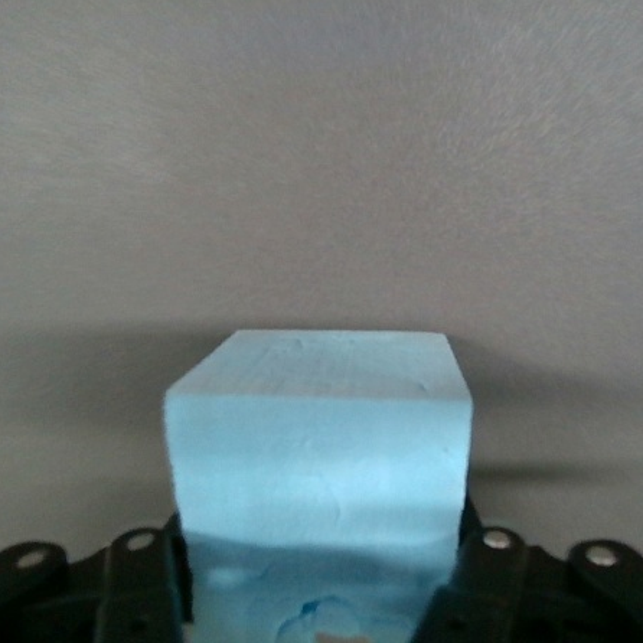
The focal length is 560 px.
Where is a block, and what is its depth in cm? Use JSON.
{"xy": [317, 441], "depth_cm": 10.1}
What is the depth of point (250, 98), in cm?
15.8
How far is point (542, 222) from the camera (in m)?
0.154
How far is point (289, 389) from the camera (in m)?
0.103
